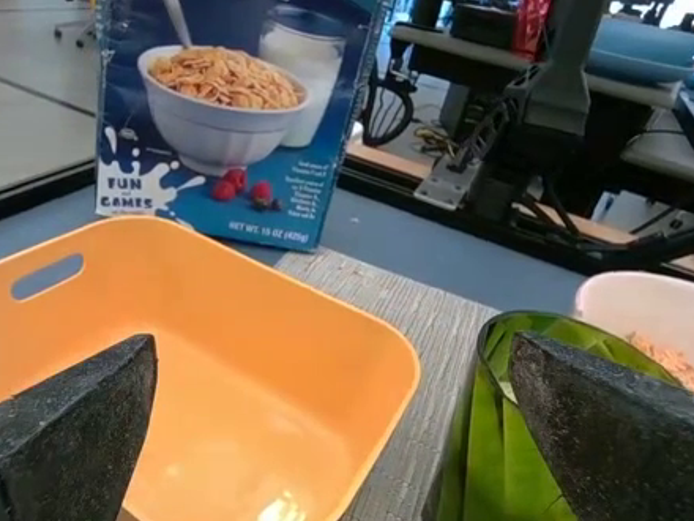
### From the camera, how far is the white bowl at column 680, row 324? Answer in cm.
approx. 37.4 centimeters

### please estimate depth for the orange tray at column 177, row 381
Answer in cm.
approx. 29.3 centimeters

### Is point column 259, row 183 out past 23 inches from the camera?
no

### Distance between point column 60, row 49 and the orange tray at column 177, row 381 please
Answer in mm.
approx. 4462 millimeters

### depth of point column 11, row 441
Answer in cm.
approx. 5.8 centimeters

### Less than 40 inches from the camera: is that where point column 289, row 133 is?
yes

